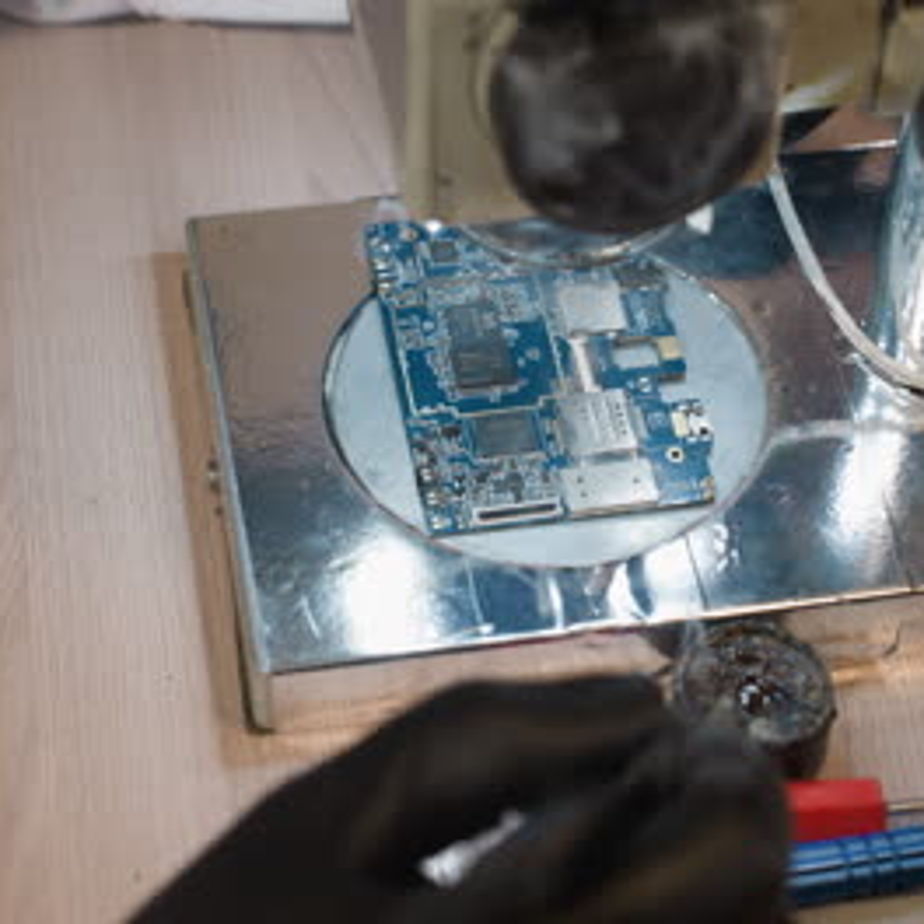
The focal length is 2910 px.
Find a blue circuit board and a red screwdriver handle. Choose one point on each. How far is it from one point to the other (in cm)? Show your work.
Blue circuit board: pixel (533, 383), depth ≈ 63.9 cm
Red screwdriver handle: pixel (838, 810), depth ≈ 59.2 cm
Gap in the image plane ≈ 10.7 cm
Depth gap = 63.9 − 59.2 = 4.7 cm
Straight-line distance = √(gap in the image plane² + depth gap²) = √(10.7² + 4.7²) = 11.7 cm
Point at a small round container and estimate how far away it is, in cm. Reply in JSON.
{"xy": [757, 687], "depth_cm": 60.8}
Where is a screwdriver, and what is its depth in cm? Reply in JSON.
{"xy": [922, 855], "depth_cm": 58.7}
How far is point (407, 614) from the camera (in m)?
0.61
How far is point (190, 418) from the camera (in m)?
0.67
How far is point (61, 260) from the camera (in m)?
0.69
